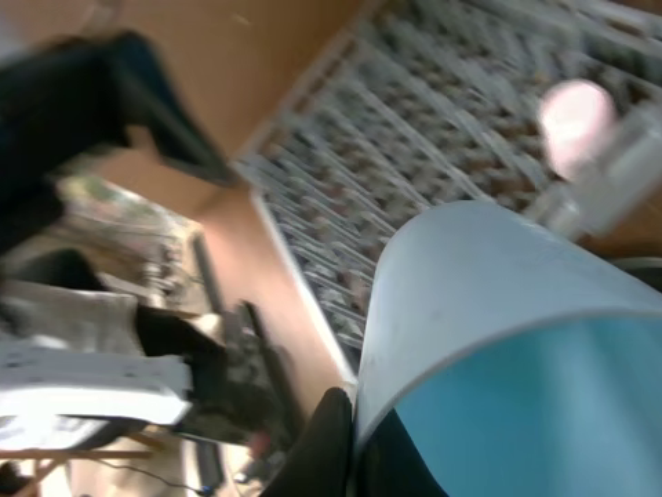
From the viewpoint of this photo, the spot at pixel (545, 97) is 0.53 meters away.
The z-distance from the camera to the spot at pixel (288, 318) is 0.70 meters.
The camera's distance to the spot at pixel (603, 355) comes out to 0.11 meters.
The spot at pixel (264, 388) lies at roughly 0.64 meters from the camera.
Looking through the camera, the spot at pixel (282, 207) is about 0.77 meters away.
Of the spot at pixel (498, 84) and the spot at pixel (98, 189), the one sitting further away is the spot at pixel (98, 189).
